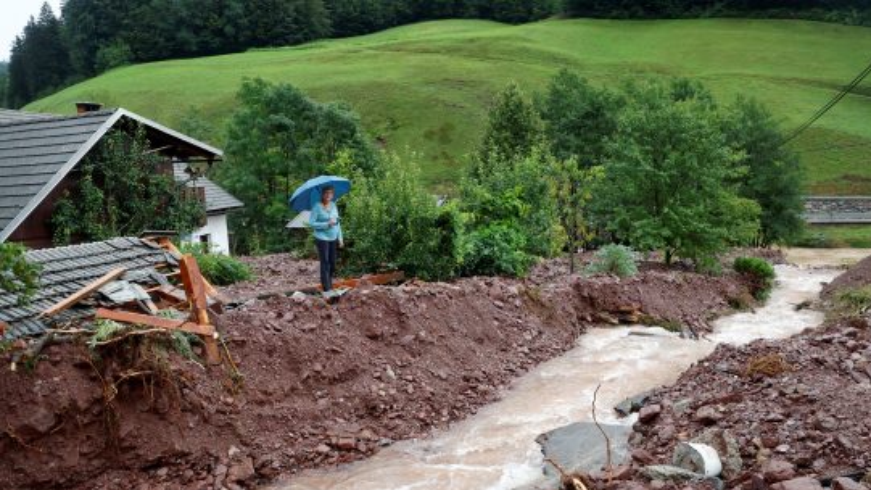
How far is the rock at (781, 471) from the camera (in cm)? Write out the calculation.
Edge pixels: (761, 469), (795, 469)
Physical size ≈ 34.1 cm
Size in pixels = 795 − 761 = 34 px
Focal length ≈ 760 px
Depth = focal length × physical size / size in pixels = 760 × 34.1 / 34 = 762.2 cm
